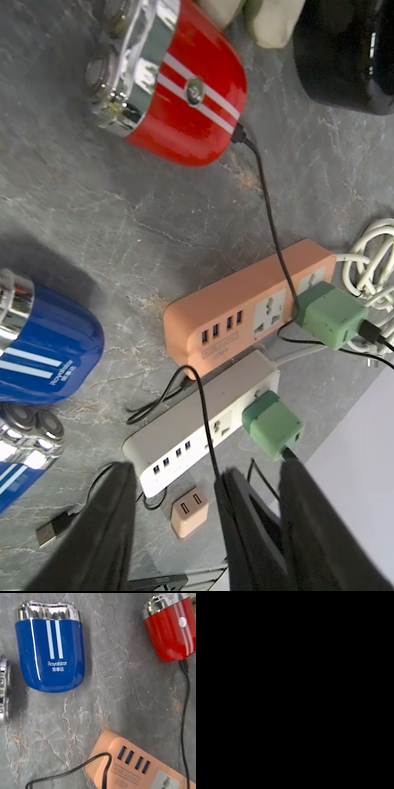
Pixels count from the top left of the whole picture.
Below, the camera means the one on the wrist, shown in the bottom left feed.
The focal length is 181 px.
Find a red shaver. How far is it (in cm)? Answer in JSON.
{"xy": [172, 632], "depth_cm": 18.6}
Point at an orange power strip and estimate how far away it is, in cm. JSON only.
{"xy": [148, 780], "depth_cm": 18.4}
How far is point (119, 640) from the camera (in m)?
0.200
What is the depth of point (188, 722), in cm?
23.9
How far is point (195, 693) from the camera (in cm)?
24.1
